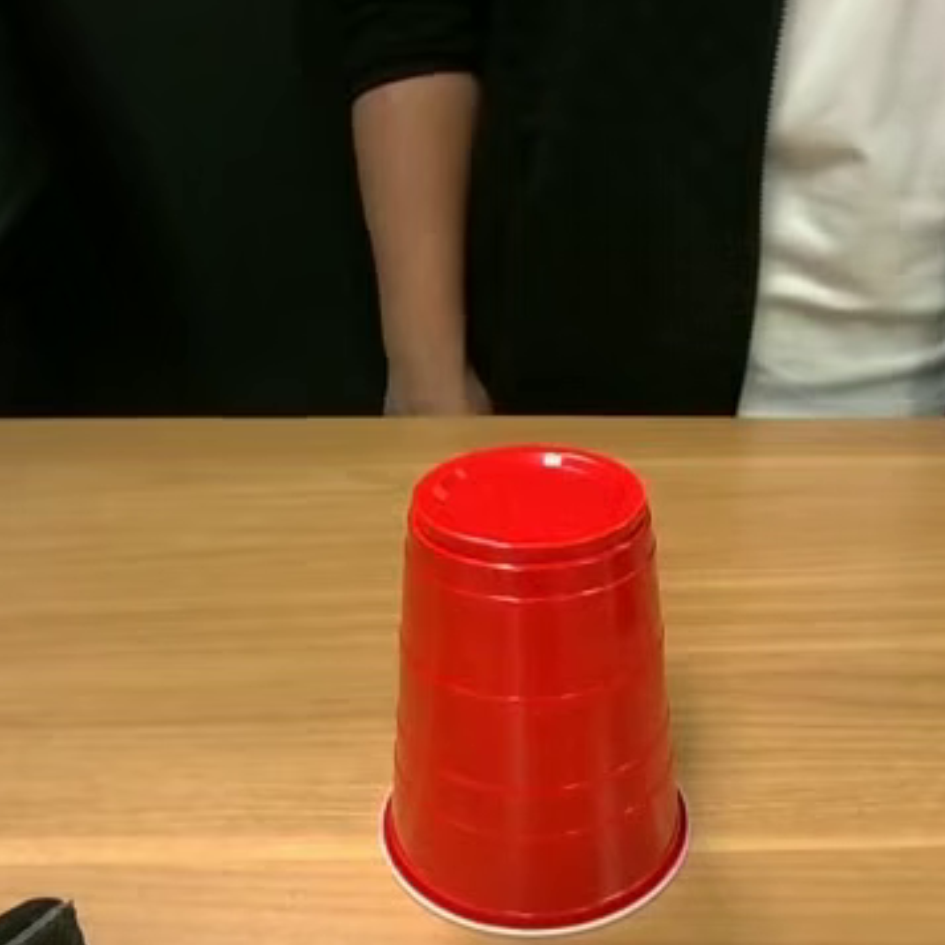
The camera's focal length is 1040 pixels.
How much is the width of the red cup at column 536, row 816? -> 7.2cm
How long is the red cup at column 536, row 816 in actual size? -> 13.5cm
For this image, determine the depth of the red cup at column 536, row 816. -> 27.6cm
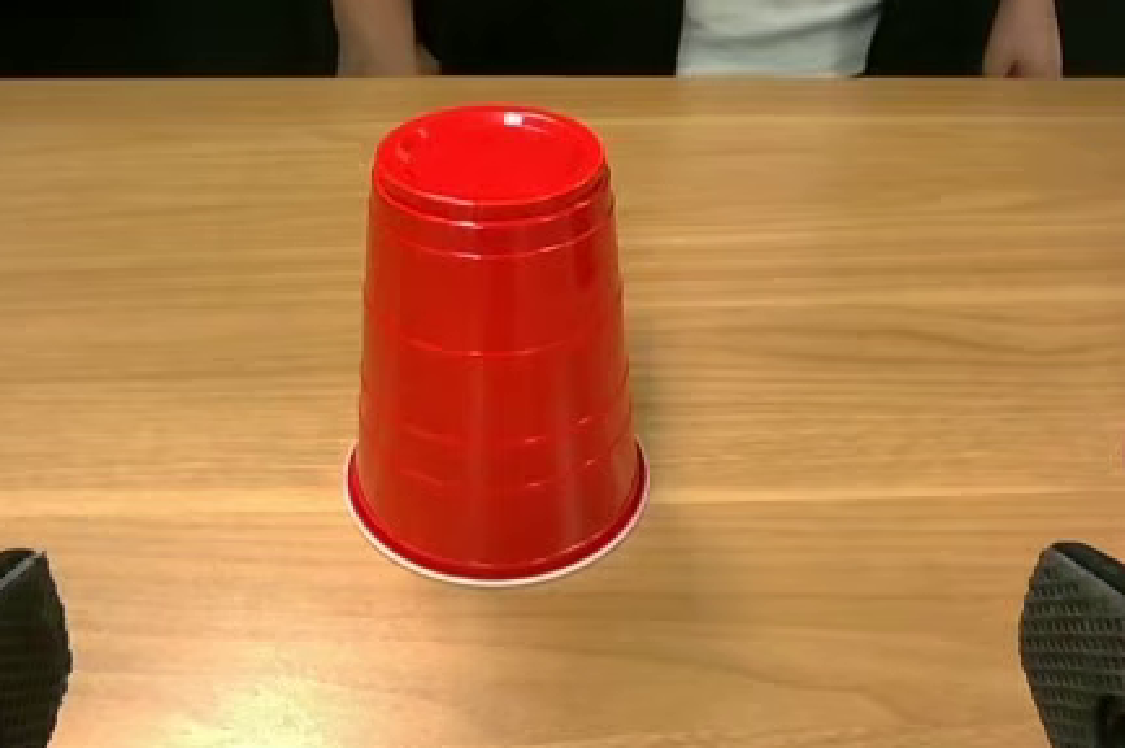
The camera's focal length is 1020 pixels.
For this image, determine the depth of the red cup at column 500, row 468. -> 27.6cm
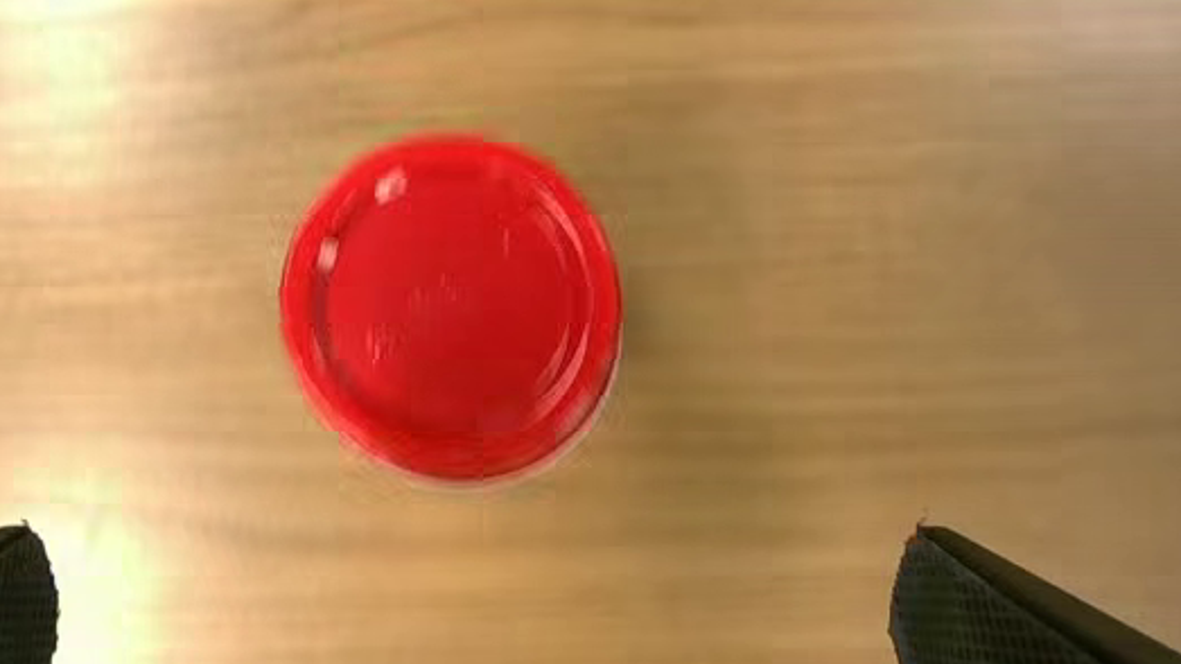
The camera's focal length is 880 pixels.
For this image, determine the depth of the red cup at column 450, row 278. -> 16.1cm
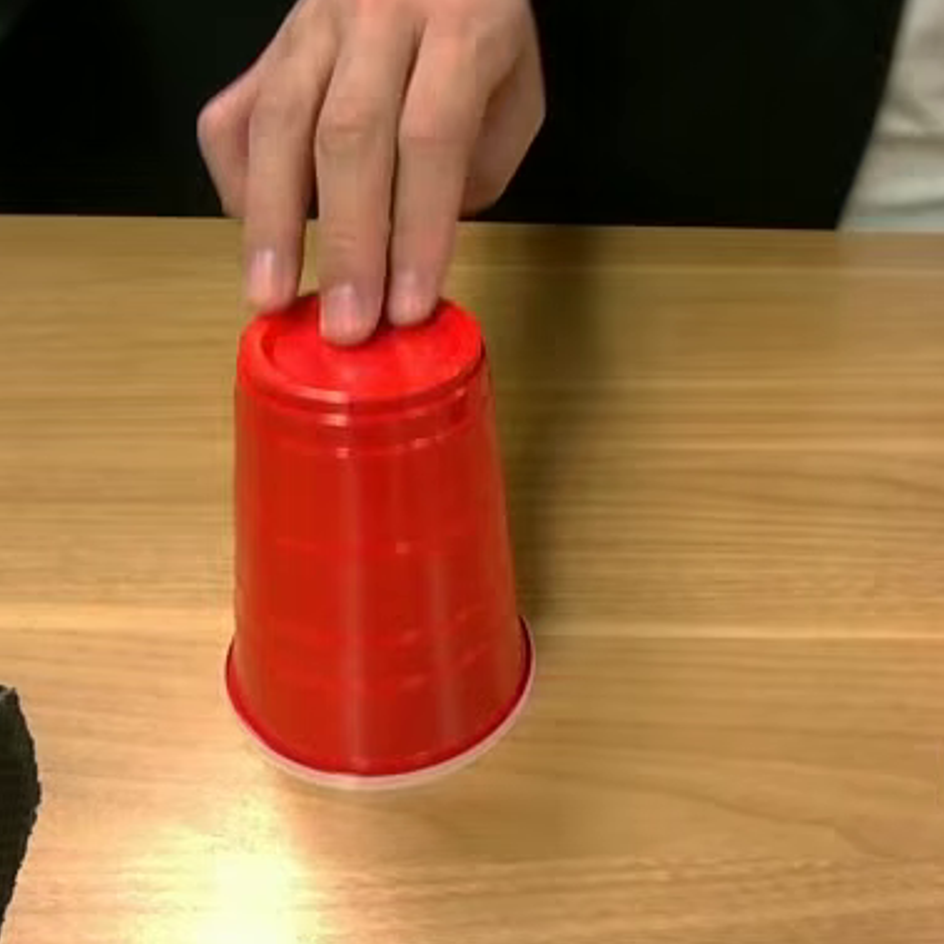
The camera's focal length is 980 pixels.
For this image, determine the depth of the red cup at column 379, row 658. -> 25.2cm
